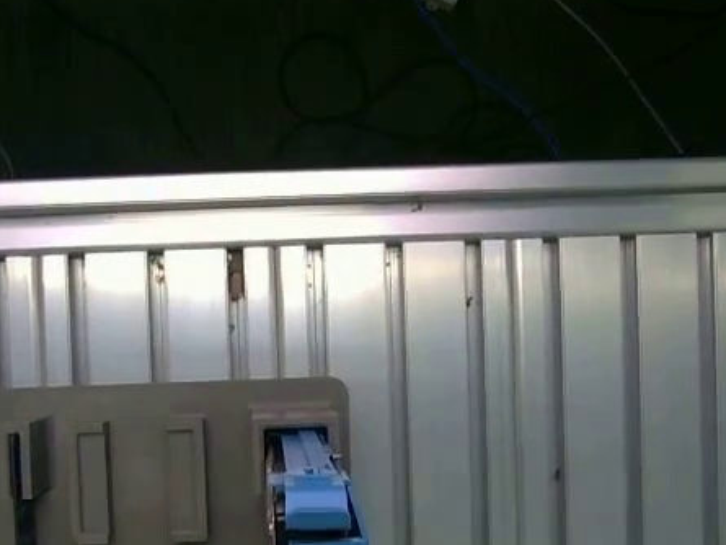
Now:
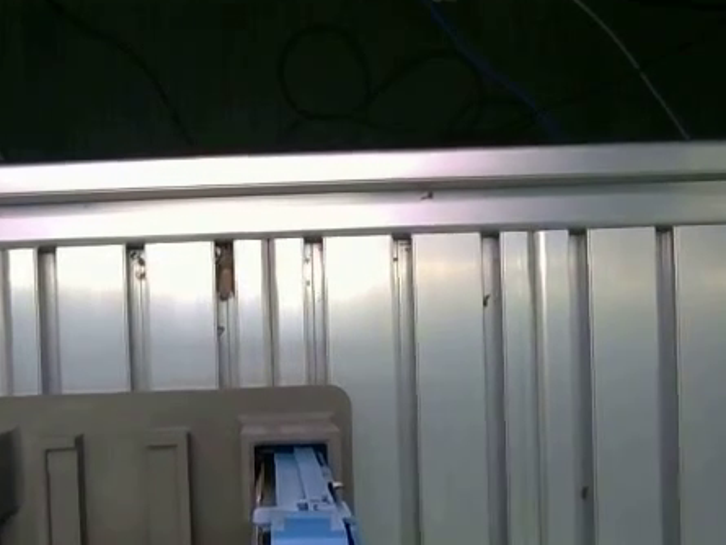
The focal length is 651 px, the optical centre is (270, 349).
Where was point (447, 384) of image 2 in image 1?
[434, 376]
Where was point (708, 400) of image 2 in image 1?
[667, 391]
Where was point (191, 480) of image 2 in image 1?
[206, 461]
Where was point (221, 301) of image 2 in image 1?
[232, 301]
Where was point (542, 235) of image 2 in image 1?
[519, 243]
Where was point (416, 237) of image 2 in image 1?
[407, 244]
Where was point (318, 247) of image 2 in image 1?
[319, 253]
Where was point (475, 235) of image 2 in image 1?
[459, 243]
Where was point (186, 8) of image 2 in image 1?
[189, 16]
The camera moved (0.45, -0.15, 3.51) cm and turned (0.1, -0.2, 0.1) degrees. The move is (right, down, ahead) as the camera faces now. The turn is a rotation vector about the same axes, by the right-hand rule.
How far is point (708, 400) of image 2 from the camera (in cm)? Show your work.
Match in image 1: (667, 391)
Lens distortion: small
With the camera's turn undone = (667, 391) rotated by (-0.1, 0.2, -0.1) degrees = (670, 392)
Parallax in x = 670 - 708 = -38 px
Pixels from centre = 670 - 270 = 400 px
Depth = (focal length * move right - pixels from centre * move ahead) / parallax = (651 * 0.45 - 400 * 3.51) / (-38) = (292.95 - 1404) / (-38) = -1111.05 / (-38) = 29.2 cm
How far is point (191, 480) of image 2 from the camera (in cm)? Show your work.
Match in image 1: (206, 461)
Lens distortion: small
With the camera's turn undone = (206, 461) rotated by (-0.1, 0.2, -0.1) degrees = (208, 462)
Parallax in y = 462 - 480 = -18 px
Pixels from centre = 462 - 349 = 113 px
Depth = (focal length * move down - pixels from centre * move ahead) / parallax = (651 * (-0.15) - 113 * 3.51) / (-18) = (-97.65 - 396.63) / (-18) = -494.28 / (-18) = 27.5 cm
